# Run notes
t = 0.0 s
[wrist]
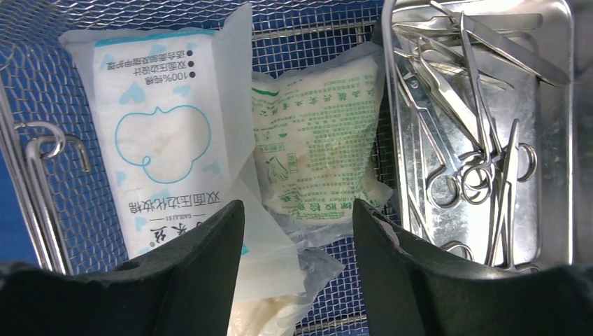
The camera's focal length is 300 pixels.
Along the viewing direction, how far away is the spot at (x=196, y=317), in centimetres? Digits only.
8.0
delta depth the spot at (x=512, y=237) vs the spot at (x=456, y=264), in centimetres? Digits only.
14.8
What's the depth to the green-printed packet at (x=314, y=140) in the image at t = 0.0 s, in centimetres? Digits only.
16.8
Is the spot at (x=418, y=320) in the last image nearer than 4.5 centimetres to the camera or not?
Nope
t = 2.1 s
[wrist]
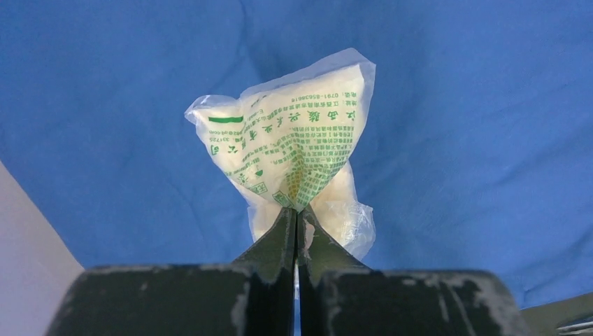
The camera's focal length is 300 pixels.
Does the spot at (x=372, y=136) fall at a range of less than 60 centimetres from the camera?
Yep
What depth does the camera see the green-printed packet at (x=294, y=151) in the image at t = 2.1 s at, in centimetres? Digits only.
13.2
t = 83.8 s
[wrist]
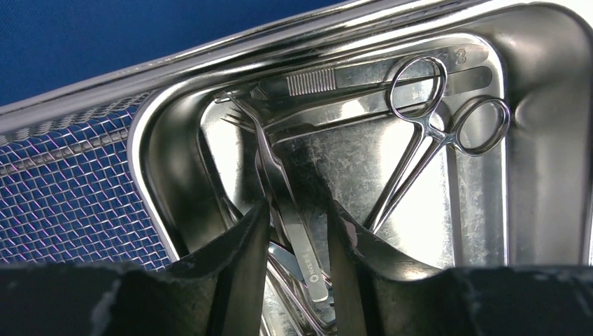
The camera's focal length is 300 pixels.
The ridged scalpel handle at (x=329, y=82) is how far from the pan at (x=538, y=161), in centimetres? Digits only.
10.0
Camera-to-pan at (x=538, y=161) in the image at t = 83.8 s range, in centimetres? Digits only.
13.3
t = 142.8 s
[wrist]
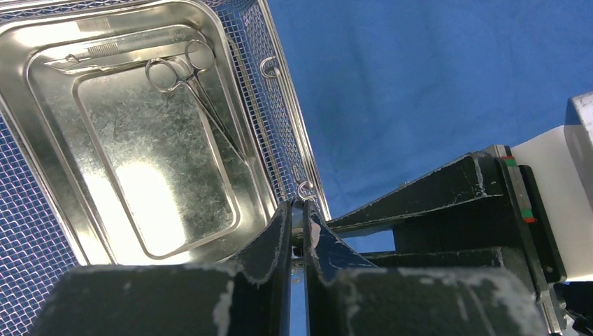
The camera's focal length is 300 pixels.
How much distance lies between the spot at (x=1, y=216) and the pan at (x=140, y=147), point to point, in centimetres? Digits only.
11.4
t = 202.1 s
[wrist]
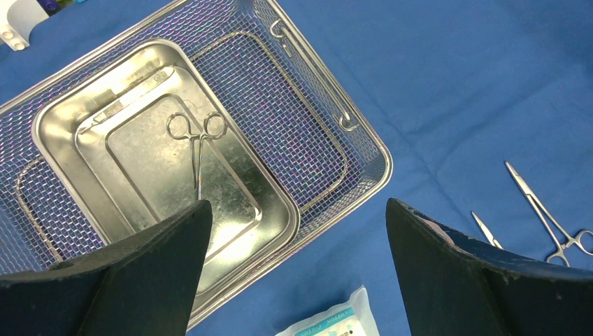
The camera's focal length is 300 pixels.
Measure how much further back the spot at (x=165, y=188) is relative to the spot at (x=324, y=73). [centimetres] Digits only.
4.2
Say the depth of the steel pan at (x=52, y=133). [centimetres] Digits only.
28.9
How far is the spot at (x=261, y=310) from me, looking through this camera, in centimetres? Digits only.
31.3
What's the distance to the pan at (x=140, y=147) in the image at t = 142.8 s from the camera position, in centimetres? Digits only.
26.7
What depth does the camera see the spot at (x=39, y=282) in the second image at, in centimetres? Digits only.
32.3
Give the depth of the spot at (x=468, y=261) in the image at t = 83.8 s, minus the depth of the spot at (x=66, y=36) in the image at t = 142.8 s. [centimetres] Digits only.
-6.3
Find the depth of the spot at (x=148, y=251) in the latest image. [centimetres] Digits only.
8.7
